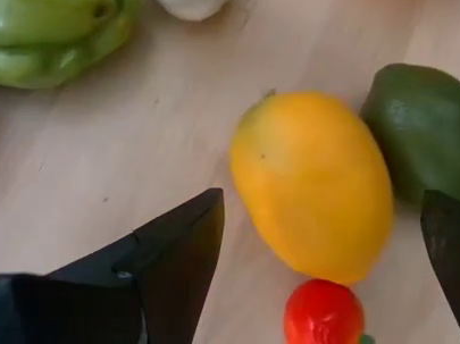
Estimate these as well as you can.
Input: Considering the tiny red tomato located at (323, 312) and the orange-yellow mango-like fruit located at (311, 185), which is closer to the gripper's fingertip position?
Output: The orange-yellow mango-like fruit
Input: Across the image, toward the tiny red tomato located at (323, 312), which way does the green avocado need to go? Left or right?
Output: Left
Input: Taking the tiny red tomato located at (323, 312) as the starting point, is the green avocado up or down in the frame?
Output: Up
